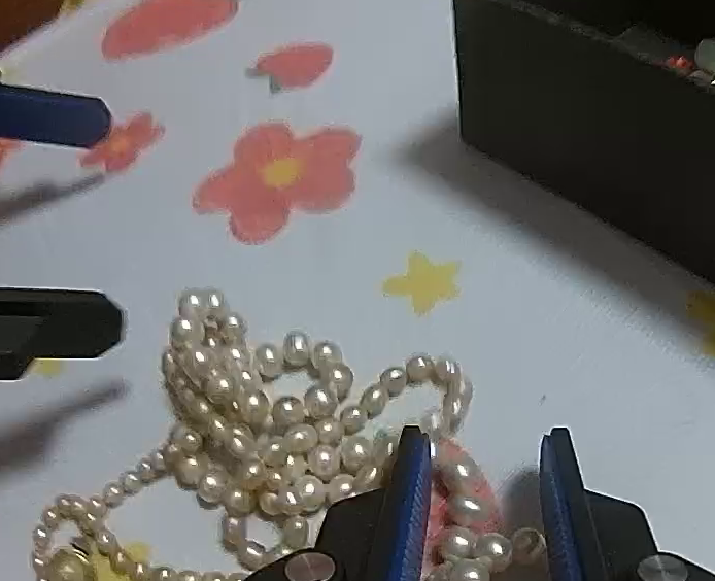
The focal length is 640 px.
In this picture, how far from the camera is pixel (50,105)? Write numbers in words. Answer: Nineteen centimetres
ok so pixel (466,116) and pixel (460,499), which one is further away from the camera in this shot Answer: Pixel (466,116)
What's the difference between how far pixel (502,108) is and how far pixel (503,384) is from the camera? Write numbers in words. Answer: Three centimetres
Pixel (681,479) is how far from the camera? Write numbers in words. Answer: Twelve centimetres
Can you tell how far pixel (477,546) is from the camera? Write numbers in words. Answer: Twelve centimetres
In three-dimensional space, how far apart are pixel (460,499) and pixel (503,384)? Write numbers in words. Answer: Three centimetres
